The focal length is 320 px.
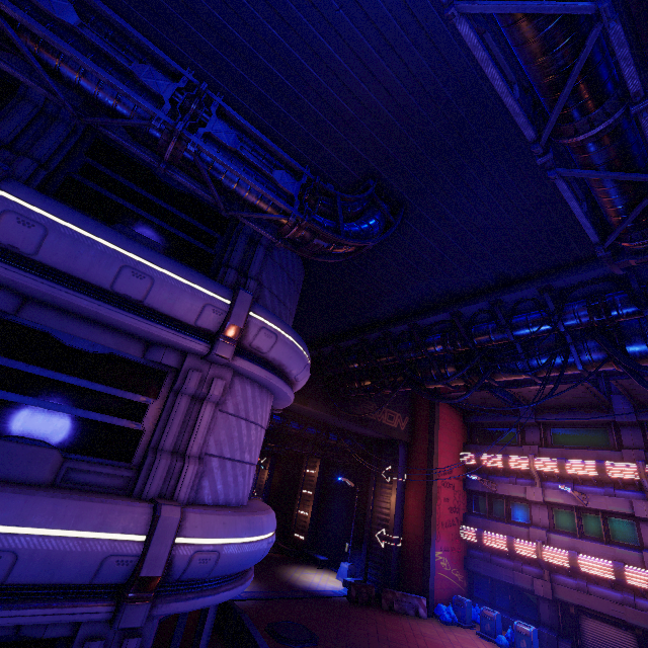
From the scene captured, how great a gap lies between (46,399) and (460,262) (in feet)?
36.5

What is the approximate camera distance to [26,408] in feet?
19.4

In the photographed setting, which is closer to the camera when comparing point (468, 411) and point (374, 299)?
point (374, 299)

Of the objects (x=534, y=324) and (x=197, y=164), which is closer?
(x=197, y=164)

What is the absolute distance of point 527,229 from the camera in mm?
8797

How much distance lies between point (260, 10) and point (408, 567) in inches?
1026

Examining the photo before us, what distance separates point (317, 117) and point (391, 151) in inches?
71.9

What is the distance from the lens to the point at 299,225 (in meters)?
6.56

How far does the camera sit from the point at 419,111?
664 cm

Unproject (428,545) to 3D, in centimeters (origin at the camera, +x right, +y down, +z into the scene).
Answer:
(635, 1340, 1962)

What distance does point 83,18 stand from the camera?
4.73 metres

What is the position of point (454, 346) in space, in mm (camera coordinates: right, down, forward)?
(5305, 929, 13211)

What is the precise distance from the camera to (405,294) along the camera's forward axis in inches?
498

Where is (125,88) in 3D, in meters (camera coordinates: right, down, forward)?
(-2.84, -3.36, 4.62)

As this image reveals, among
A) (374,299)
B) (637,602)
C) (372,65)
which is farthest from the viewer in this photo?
(637,602)

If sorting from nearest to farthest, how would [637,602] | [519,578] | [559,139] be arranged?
[559,139], [637,602], [519,578]

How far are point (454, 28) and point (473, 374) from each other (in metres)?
11.3

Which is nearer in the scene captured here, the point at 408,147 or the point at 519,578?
the point at 408,147

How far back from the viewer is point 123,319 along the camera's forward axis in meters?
6.39

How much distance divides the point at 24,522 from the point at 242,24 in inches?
349

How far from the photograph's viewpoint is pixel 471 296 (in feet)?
39.3

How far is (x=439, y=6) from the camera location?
17.0 feet

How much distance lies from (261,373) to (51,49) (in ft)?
21.8
